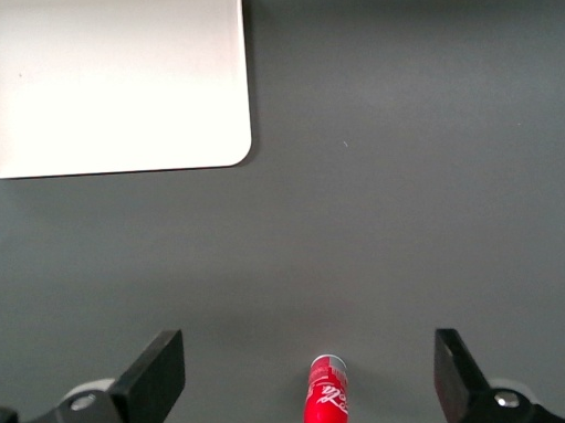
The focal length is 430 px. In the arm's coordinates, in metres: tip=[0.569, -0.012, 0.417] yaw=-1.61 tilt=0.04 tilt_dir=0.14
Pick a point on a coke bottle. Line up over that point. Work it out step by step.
Coke bottle: pixel (324, 408)
Going straight down, the gripper lands at: (328, 203)
Gap right in the picture ≈ -0.005 m
Gap up in the picture ≈ -0.220 m
Picture right, in the arm's axes = (cos(yaw), sin(yaw)) = (cos(-1.61), sin(-1.61)) = (-0.039, -0.999)
Picture up, in the arm's axes = (-sin(yaw), cos(yaw)) = (0.999, -0.039)
Move = gap right × picture right + gap up × picture up = -0.005 × (-0.039, -0.999) + (-0.220) × (0.999, -0.039) = (-0.220, 0.014) m
Goal = tip + move = (0.569, -0.012) + (-0.220, 0.014) = (0.349, 0.002) m
Length of the move = √((-0.220)² + 0.014²) = 0.220 m
Lined up before the move (within 0.02 m)? 0.220 ≥ 0.02, so no
